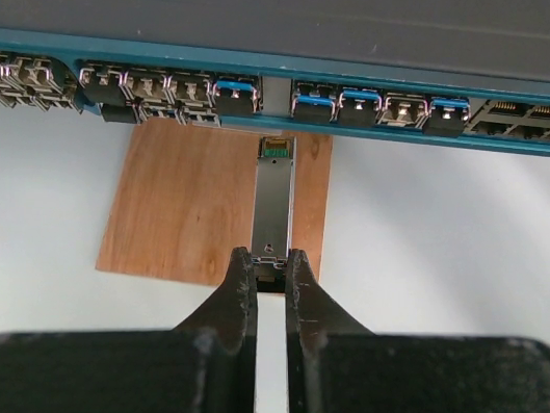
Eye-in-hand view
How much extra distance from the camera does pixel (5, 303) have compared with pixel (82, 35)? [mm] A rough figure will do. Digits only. 264
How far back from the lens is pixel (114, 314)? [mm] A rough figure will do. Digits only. 389
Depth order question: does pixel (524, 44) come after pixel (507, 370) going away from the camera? yes
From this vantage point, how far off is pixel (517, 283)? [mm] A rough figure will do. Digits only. 417
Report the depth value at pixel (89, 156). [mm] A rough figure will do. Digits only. 436
